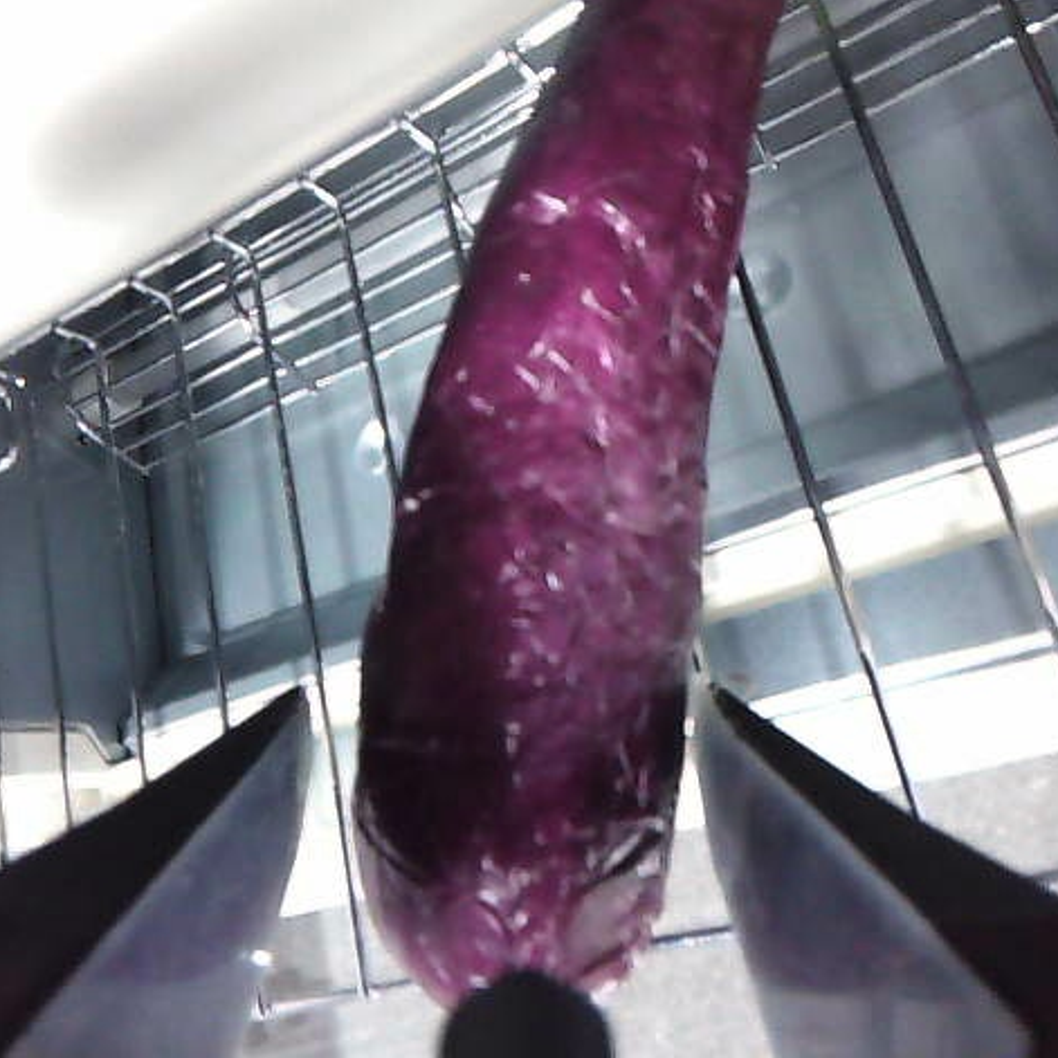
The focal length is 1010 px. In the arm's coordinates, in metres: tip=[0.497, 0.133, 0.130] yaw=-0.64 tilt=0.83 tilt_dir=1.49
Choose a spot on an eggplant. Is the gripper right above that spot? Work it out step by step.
Eggplant: pixel (551, 544)
Spot straight below the gripper: (511, 711)
Offset right in the image ~ 0.020 m
Offset up in the image ~ 0.013 m
Image right, in the arm's axes = (cos(yaw), sin(yaw)) = (cos(-0.64), sin(-0.64)) = (0.802, -0.597)
Image up, in the arm's axes = (-sin(yaw), cos(yaw)) = (0.597, 0.802)
Move = offset right * image right + offset up * image up = 0.020 * (0.802, -0.597) + 0.013 * (0.597, 0.802) = (0.024, -0.002) m
Goal = tip + move = (0.497, 0.133) + (0.024, -0.002) = (0.521, 0.131) m
Distance to move = sqrt(0.024**2 + (-0.002)**2) = 0.024 m
Lined up (within 0.02 m)? 0.024 >= 0.02, so no
